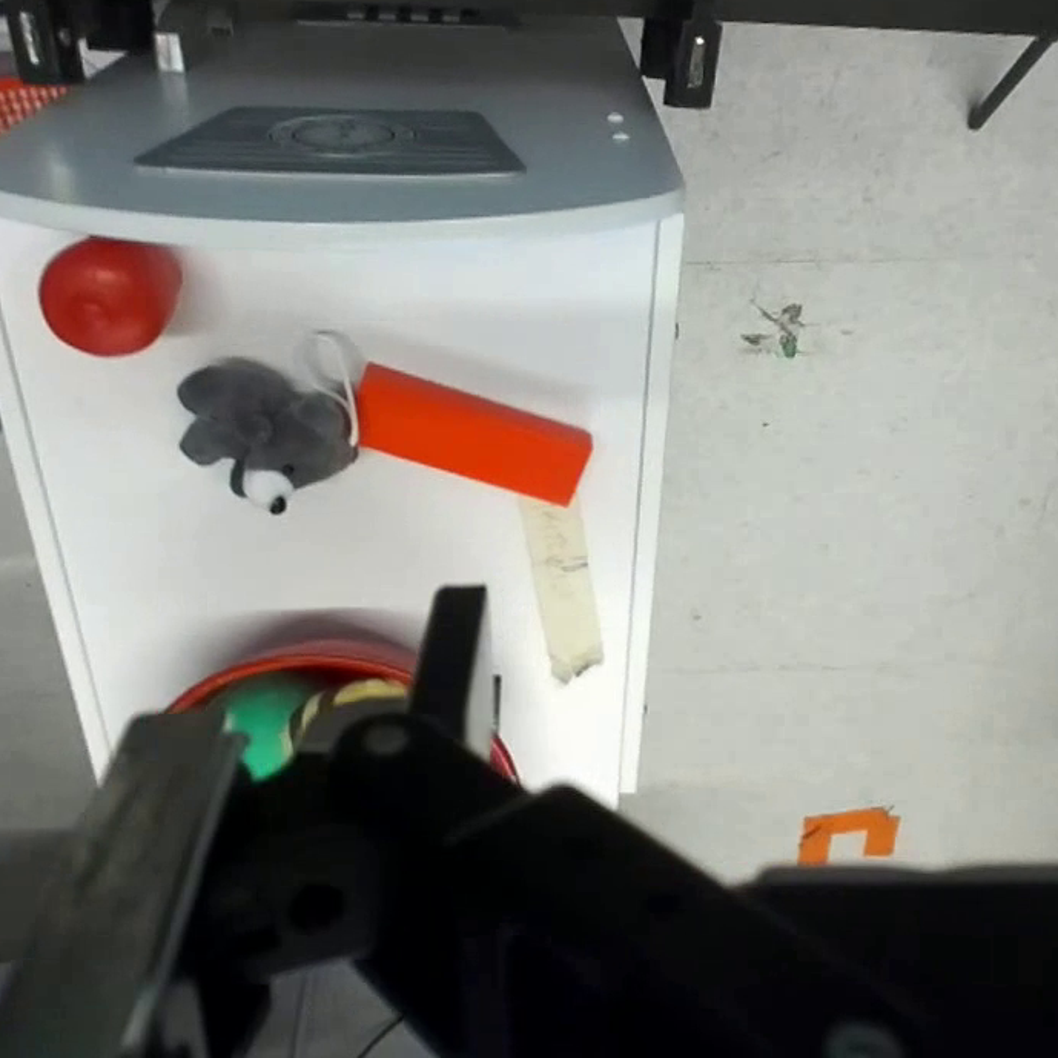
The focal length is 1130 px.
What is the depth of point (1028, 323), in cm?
130.2
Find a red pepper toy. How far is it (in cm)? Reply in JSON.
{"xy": [111, 298], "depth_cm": 36.3}
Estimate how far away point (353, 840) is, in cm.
11.1
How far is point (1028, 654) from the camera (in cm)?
156.9
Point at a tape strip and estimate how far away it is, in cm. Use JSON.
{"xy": [561, 590], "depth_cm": 47.9}
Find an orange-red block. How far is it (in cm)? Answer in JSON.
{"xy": [473, 430], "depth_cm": 42.4}
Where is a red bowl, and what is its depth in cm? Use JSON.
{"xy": [295, 657], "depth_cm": 43.4}
